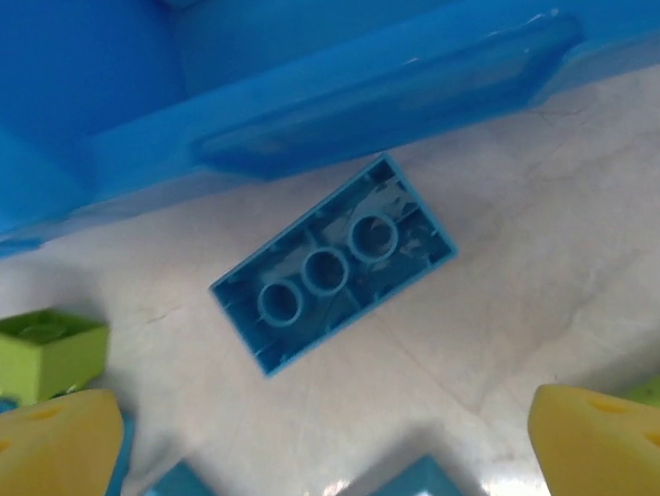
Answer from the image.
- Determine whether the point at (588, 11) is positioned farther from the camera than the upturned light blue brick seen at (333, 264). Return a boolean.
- False
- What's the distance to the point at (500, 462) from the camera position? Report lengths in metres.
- 0.131 metres
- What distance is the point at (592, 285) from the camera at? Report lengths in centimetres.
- 12.3 centimetres
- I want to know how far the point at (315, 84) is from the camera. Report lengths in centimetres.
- 8.1 centimetres
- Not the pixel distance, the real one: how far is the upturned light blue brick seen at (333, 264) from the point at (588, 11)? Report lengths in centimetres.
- 8.1 centimetres
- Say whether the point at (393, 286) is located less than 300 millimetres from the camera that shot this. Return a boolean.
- True
